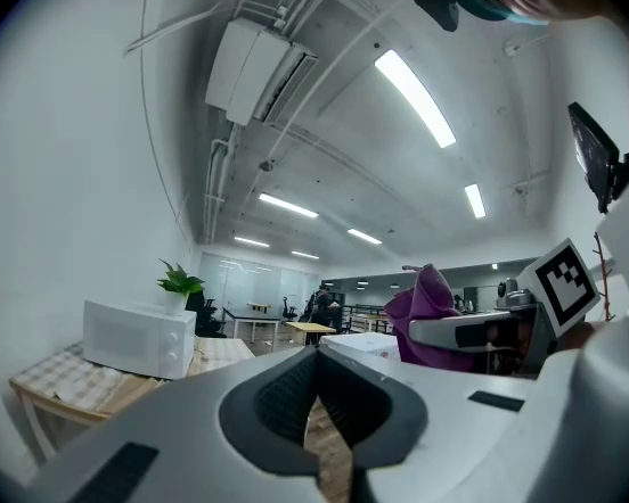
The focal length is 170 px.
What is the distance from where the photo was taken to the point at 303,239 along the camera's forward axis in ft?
23.013

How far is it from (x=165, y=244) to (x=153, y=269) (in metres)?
0.512

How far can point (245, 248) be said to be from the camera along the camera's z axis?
6.178 metres

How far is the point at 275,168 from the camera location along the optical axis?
3.415 m

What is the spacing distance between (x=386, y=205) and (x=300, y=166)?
2338mm

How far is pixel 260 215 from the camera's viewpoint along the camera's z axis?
559.6 centimetres

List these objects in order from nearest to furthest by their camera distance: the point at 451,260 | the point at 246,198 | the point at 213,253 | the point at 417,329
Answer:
1. the point at 417,329
2. the point at 246,198
3. the point at 451,260
4. the point at 213,253

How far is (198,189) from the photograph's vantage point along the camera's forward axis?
3.396 m

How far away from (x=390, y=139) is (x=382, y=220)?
2830 mm

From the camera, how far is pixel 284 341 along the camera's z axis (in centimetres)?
383.8

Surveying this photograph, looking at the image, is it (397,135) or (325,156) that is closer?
(397,135)

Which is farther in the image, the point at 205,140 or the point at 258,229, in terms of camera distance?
the point at 258,229

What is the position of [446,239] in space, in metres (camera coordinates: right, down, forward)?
(3.976, -0.413, 4.491)

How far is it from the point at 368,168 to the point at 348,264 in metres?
3.933

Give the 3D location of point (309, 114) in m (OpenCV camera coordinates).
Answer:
(-0.066, -1.885, 2.031)

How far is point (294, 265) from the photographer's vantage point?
6.645 meters

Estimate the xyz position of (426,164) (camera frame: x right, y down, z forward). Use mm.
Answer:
(1907, -1516, 2497)

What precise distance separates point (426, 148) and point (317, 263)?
547.2 cm

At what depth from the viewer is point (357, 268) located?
604.6 cm

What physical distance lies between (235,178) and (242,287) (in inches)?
146.08

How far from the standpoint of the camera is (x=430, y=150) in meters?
2.223

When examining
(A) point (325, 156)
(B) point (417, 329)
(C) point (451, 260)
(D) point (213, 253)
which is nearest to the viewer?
(B) point (417, 329)

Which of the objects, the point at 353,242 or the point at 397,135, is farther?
the point at 353,242
